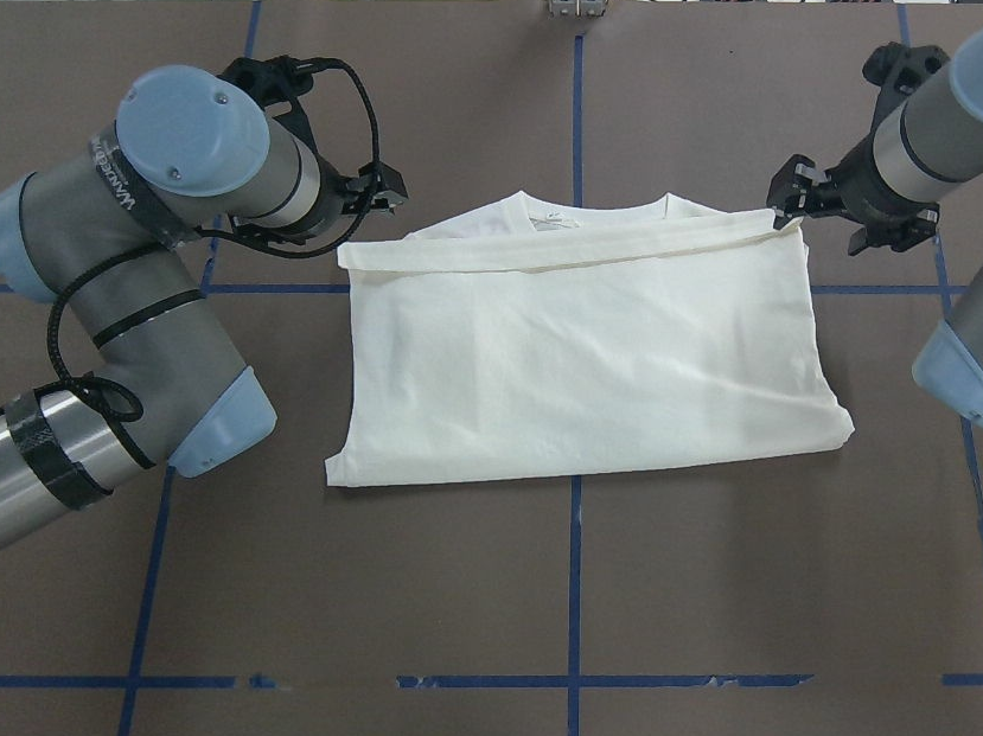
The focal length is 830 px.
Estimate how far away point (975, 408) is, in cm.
56.5
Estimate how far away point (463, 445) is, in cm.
81.3
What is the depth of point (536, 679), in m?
0.758
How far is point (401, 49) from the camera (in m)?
1.020
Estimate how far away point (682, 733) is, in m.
0.741
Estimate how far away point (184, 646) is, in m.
0.764
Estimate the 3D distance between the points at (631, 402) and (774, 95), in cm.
43.0
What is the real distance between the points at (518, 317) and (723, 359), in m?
0.220
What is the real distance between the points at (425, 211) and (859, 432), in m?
0.528
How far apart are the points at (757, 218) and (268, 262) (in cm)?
53.5
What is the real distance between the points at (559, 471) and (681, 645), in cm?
20.1
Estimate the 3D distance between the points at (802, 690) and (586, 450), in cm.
29.7
